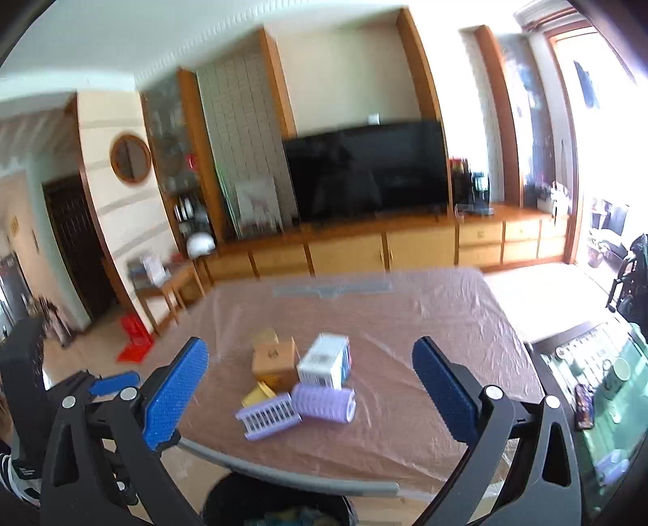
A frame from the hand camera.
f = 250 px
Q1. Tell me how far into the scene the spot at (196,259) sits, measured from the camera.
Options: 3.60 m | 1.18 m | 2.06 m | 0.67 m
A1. 2.06 m

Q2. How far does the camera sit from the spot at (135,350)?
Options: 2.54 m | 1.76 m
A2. 1.76 m

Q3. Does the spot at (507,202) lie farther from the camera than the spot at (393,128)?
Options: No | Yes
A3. Yes

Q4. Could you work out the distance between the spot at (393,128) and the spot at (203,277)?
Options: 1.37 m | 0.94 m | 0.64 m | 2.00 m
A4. 2.00 m

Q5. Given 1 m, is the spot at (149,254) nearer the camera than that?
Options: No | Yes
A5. No

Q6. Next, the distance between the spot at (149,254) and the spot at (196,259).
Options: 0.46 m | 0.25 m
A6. 0.46 m

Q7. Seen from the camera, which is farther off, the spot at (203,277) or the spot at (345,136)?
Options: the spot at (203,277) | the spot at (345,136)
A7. the spot at (203,277)

